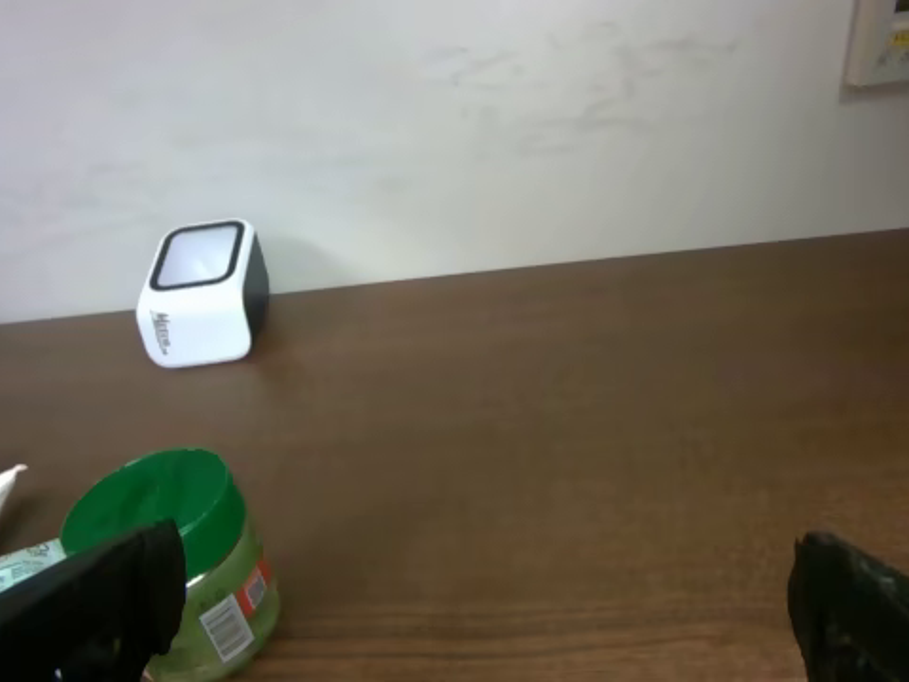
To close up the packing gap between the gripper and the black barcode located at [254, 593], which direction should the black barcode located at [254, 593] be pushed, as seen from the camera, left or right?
Right
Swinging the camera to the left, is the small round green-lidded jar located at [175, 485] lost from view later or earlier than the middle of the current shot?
Later
